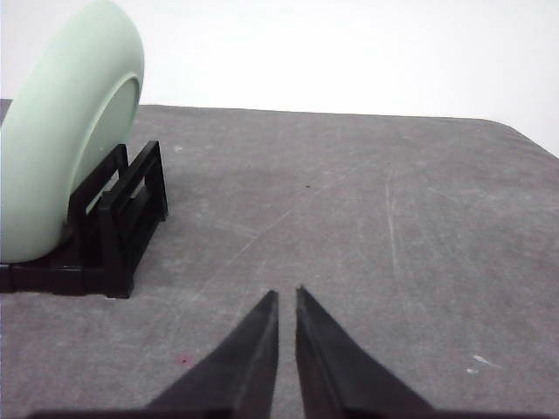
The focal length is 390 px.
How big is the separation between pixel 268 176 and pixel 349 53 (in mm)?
317

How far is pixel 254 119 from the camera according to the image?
2.174 feet

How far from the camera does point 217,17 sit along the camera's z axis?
2.092 feet

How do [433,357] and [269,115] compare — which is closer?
[433,357]

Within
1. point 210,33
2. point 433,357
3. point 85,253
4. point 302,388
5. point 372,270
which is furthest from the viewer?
point 210,33

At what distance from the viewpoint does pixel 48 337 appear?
259 mm

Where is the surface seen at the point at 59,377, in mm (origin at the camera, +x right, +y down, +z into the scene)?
(-135, 100, 235)

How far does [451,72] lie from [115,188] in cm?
61.4

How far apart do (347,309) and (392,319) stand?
33 millimetres

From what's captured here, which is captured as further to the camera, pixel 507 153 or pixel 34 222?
pixel 507 153

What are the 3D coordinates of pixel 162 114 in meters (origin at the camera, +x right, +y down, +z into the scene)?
(-0.205, -0.155, 0.654)

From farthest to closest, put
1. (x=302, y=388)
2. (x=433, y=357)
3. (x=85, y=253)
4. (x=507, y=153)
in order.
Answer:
1. (x=507, y=153)
2. (x=85, y=253)
3. (x=433, y=357)
4. (x=302, y=388)

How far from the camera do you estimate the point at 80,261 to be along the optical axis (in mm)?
285

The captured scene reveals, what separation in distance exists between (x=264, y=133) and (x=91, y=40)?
15.29 inches

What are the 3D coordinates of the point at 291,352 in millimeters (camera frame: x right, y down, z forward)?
(3, 94, 259)

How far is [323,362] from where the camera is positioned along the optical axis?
81 mm

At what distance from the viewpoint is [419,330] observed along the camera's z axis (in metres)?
0.281

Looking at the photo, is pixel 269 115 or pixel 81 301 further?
pixel 269 115

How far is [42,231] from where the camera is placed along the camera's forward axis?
0.808 feet

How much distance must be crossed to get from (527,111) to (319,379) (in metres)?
0.801

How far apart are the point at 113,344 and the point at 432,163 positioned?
445 mm

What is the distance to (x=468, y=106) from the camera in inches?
28.17

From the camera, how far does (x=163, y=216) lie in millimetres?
385
